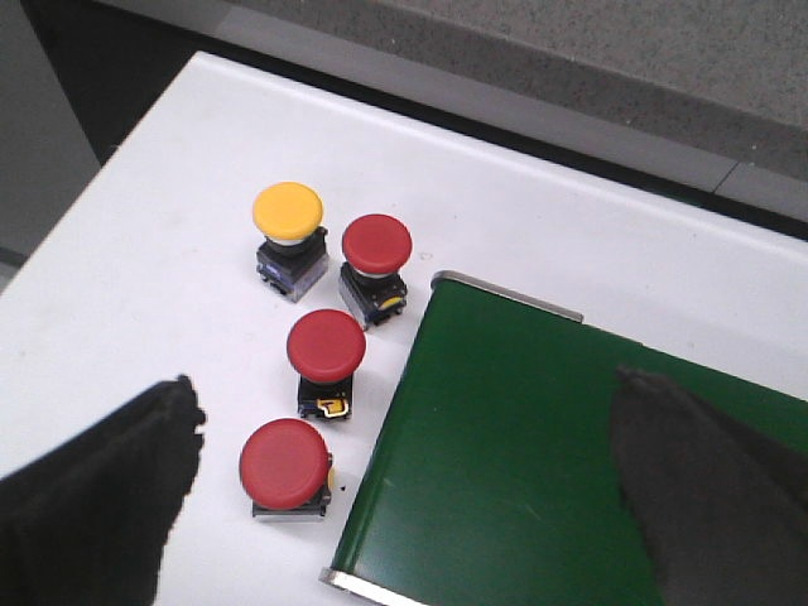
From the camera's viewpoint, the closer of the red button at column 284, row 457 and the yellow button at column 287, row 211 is the red button.
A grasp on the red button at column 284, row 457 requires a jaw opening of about 3.7 centimeters.
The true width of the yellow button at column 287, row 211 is 3.7 centimeters.
